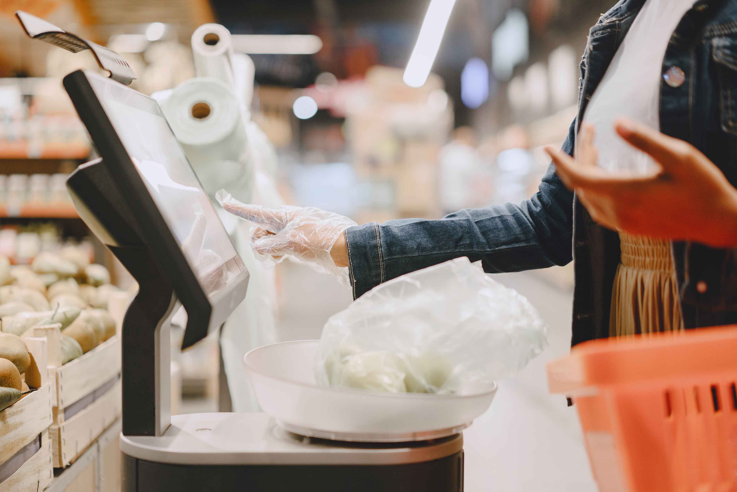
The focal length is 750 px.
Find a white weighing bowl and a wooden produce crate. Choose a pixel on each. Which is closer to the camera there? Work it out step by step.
White weighing bowl: at (349, 404), depth ≈ 84.6 cm
Wooden produce crate: at (82, 394), depth ≈ 137.8 cm
Compare the depths: 84.6 < 137.8
Closer to the camera: white weighing bowl
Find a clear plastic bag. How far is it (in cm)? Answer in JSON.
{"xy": [430, 335], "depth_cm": 88.2}
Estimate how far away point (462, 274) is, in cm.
91.2
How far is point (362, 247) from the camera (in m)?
1.146
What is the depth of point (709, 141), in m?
0.951
